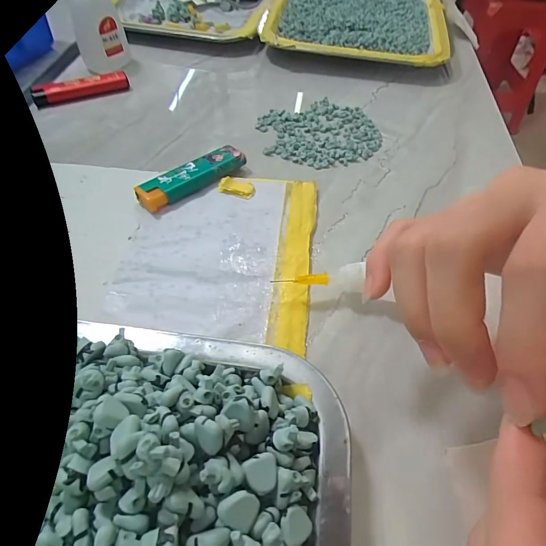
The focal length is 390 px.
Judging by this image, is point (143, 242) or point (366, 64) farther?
point (366, 64)

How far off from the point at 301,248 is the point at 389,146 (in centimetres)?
13.4

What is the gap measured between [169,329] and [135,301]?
2.6 cm

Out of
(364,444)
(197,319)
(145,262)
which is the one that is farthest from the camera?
(145,262)

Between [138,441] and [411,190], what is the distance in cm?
24.1

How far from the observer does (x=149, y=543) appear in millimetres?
106

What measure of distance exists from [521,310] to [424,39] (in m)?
0.404

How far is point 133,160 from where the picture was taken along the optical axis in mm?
293

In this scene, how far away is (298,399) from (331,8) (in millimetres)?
470

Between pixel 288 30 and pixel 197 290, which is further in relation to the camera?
pixel 288 30

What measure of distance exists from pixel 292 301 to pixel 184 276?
0.204 feet

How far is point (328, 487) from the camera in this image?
143 mm

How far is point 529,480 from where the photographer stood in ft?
0.337

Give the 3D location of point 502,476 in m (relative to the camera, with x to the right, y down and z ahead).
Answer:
(0.062, 0.055, 0.105)

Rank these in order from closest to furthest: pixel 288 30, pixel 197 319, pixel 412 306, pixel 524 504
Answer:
1. pixel 524 504
2. pixel 412 306
3. pixel 197 319
4. pixel 288 30

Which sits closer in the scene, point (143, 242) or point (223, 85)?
point (143, 242)

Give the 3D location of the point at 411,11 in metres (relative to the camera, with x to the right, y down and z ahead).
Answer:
(0.163, -0.306, 0.458)

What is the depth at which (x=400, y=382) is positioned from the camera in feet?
0.617

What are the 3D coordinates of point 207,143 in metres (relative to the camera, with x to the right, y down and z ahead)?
(-0.052, -0.103, 0.310)

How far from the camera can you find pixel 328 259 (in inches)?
9.26

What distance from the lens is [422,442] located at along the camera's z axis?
17.2 cm

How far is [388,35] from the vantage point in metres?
0.407

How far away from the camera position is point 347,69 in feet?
1.221
